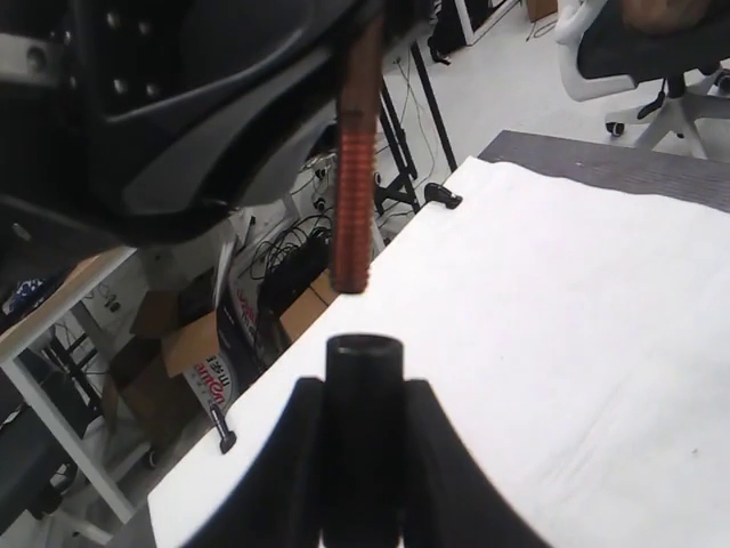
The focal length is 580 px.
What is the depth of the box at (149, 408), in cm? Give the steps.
Real size ≈ 26.6 cm
Endpoints: (116, 356), (171, 442)
Size in pixels = sqrt((171 - 116)^2 + (442 - 356)^2) = 102 px
Depth = focal length * real size / size in pixels = 580 * 26.6 / 102 = 151.3 cm
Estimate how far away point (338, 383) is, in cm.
10.5
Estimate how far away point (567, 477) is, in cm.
39.3
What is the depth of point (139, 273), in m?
1.706
